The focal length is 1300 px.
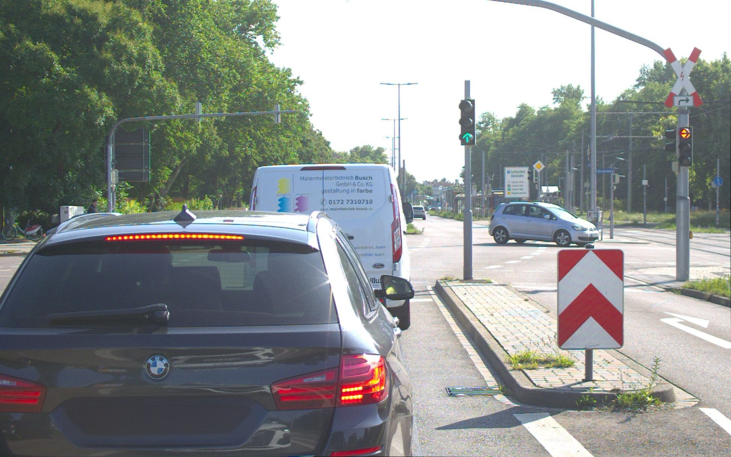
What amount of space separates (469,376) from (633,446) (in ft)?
10.6

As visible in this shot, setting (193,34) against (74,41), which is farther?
(193,34)

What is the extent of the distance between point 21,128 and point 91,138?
3328 millimetres

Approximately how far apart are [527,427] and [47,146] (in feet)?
168

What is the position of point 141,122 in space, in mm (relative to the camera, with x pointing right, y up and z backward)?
(-10593, 4814, -62190)

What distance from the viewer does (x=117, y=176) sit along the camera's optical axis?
6462 cm

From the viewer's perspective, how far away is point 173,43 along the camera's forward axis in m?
65.6

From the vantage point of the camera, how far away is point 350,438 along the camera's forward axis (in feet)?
15.1

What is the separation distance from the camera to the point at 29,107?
5528 cm

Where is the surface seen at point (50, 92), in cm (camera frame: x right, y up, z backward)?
(-1637, 686, -6840)

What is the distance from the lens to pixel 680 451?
813 centimetres

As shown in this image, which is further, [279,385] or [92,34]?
[92,34]

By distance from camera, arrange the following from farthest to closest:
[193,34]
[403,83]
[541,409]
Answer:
[403,83] > [193,34] > [541,409]

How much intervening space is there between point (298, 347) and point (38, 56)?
52.7m

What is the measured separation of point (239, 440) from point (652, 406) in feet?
18.3

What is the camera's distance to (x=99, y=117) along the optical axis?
55.7 m

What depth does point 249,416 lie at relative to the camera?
180 inches

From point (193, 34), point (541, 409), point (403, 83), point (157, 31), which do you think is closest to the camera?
point (541, 409)

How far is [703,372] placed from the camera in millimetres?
11704

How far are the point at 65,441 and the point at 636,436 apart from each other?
17.5 ft

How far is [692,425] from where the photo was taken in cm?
897

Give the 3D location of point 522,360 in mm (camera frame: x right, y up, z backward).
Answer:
(1383, -1172, -11273)

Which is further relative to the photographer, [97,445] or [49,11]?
[49,11]
